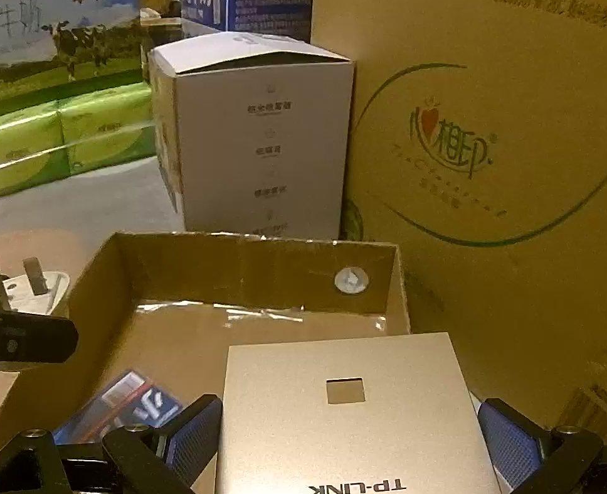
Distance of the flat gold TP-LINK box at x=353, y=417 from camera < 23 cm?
yep

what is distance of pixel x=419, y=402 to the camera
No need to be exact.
Maybe 13 cm.

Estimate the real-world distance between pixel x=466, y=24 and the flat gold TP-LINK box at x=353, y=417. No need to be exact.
I get 21 cm.

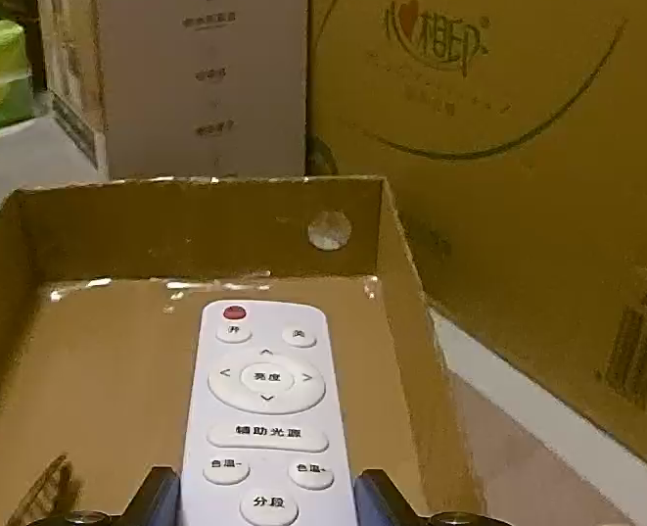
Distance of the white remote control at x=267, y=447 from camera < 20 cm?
yep

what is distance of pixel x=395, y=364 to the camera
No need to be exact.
Maybe 36 cm.

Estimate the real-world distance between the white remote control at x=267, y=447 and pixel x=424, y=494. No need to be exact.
I get 17 cm.

